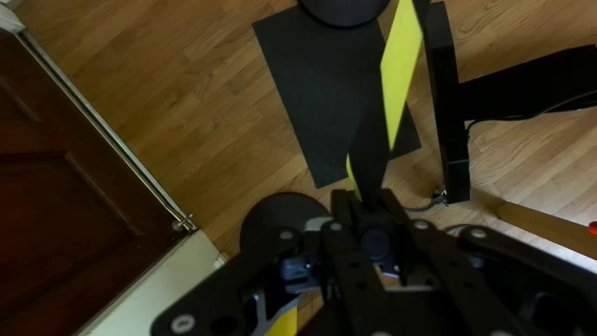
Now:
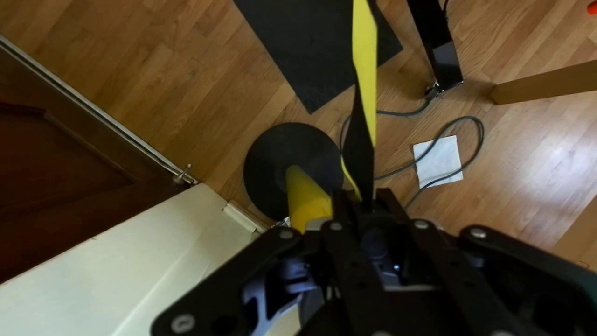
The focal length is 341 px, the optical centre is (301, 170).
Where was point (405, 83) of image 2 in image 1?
[415, 179]
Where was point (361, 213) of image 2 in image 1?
on the gripper
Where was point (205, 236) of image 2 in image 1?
hidden
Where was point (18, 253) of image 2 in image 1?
out of view
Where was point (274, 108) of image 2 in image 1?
[284, 176]
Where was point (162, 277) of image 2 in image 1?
out of view
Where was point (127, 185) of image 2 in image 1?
[125, 241]
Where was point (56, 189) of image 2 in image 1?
[55, 263]
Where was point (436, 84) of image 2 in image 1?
[444, 192]
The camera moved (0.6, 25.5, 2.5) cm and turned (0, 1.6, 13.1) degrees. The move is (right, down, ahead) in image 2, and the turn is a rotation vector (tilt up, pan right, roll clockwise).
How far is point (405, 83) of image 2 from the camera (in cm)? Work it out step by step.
Match in image 1: (415, 179)
Lens distortion: small
Without the rotation = (415, 179) rotated by (0, -1.6, -13.1) degrees = (404, 154)
Parallax in y = 154 - 83 = 71 px
Pixels from centre = 154 - 170 = -16 px
Depth = (focal length * move down - pixels from centre * move ahead) / parallax = (341 * 25.5 - (-16) * 2.5) / 71 = (8695.5 - (-40)) / 71 = 8735.5 / 71 = 123.0 cm
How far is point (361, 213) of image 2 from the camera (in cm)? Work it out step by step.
Match in image 1: it moves with the camera, so can't triangulate
Estimated depth: about 14.2 cm
